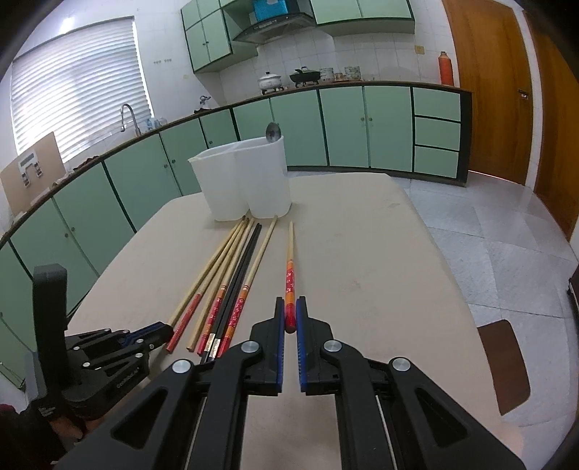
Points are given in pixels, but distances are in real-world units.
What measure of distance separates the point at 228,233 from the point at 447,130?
67.14 inches

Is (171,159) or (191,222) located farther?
(171,159)

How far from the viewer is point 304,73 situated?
1.54 meters

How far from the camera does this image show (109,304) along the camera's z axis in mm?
258

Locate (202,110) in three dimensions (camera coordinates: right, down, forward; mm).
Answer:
(-842, -1308, 1733)

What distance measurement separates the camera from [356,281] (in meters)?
0.23

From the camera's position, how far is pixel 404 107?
1235 millimetres

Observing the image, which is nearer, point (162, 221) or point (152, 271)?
point (152, 271)

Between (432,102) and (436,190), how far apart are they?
26.51 inches

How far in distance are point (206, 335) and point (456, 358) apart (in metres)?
0.23

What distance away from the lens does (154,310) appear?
0.24m

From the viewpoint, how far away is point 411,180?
1.55 metres

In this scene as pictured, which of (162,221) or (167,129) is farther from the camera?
(167,129)

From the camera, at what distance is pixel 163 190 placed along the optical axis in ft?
4.88

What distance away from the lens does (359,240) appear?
276 millimetres

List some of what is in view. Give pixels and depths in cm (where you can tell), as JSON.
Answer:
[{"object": "red-and-wood chopstick", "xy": [290, 267]}, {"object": "spoon", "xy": [273, 132], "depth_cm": 31.9}, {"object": "brown chair seat", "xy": [506, 364]}]

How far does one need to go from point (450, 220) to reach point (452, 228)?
0.09m

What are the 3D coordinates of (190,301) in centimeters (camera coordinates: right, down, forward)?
(-12.0, 6.7, 24.5)
